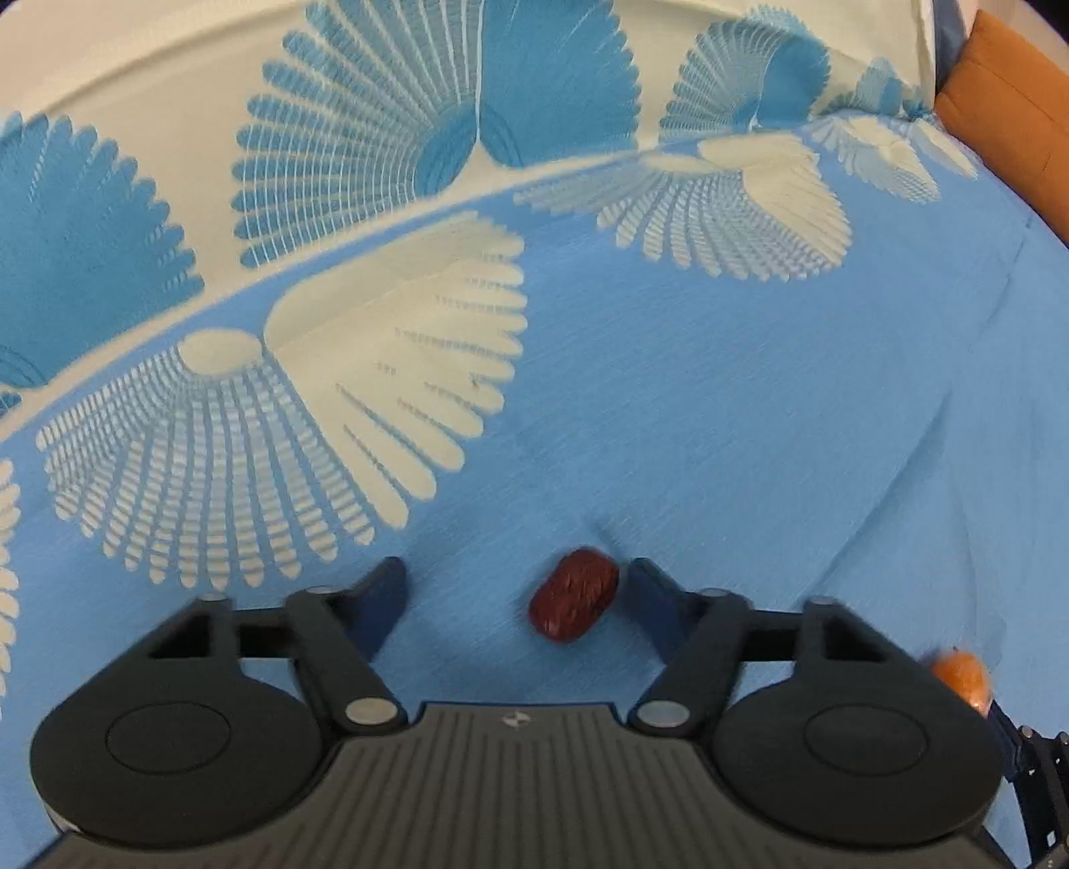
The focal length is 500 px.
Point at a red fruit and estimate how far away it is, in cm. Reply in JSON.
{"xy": [576, 592], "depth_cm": 12.7}
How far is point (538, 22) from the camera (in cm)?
20.9
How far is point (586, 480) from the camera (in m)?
0.158
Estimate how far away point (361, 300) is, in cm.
19.6
